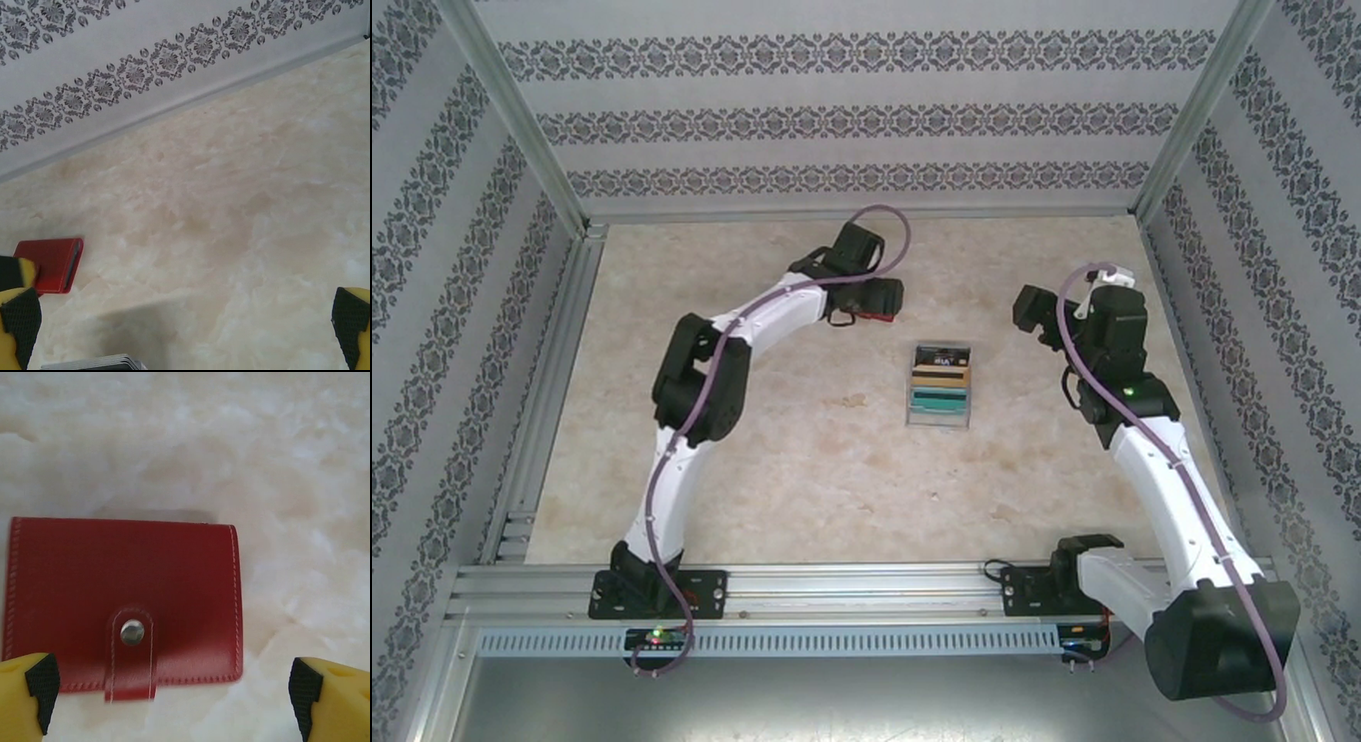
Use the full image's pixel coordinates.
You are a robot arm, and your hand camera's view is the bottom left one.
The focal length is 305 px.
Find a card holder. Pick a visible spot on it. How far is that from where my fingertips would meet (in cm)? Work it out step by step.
Where the fingertips would meet: at (174, 670), depth ≈ 9.4 cm
Card holder: at (123, 592), depth ≈ 13.3 cm
Forward = object depth − fingertip depth = 13.3 − 9.4 = 3.9 cm
Right of the fingertips ≈ -2.2 cm
Down from the fingertips ≈ -2.0 cm
Distance = √(forward² + right² + down²) = √(3.9² + (-2.2)² + (-2.0)²) = 4.9 cm
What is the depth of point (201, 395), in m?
0.18
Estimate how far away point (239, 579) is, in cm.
14.7
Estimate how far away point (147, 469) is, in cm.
16.6
